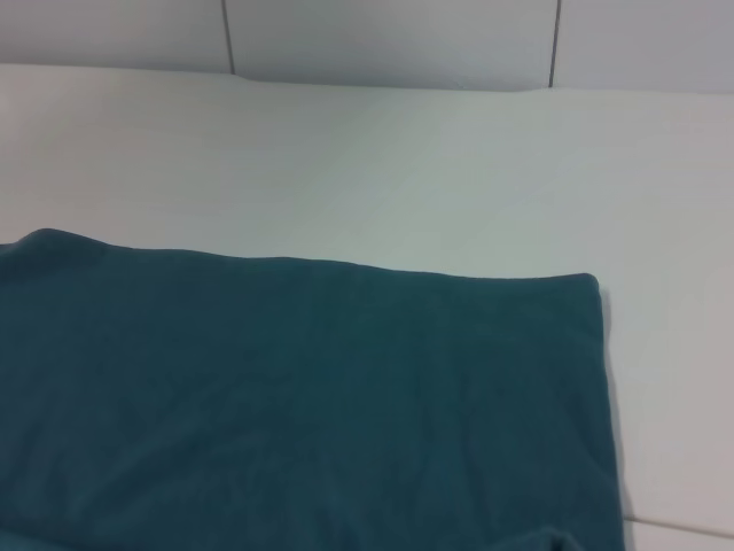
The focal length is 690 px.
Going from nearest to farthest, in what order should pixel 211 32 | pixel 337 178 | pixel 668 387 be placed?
pixel 668 387, pixel 337 178, pixel 211 32

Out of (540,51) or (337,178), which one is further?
(540,51)

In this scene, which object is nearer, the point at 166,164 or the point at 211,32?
the point at 166,164

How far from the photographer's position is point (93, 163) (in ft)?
2.153

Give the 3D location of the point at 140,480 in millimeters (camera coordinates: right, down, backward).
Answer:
(-107, 93, -321)

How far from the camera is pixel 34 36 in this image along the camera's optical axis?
0.942 meters

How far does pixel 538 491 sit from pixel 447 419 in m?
0.058

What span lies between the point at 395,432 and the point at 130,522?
0.410ft

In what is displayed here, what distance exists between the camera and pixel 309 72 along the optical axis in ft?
2.744

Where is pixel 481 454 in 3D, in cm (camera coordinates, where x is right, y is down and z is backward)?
(5.0, 8.2, -32.4)

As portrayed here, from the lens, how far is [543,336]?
39.8 cm

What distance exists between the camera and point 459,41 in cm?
77.0

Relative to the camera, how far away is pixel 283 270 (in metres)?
0.473

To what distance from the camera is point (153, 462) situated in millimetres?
331

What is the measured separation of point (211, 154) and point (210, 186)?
0.075 m

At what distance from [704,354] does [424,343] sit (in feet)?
0.499

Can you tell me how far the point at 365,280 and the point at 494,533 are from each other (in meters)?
0.205

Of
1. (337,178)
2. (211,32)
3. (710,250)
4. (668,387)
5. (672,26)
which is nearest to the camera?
(668,387)

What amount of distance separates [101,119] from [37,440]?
1.638ft

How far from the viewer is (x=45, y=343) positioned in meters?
0.414

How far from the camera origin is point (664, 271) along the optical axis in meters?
0.457

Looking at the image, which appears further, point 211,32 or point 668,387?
point 211,32

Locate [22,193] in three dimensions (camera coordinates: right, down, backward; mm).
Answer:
(-302, -72, -603)
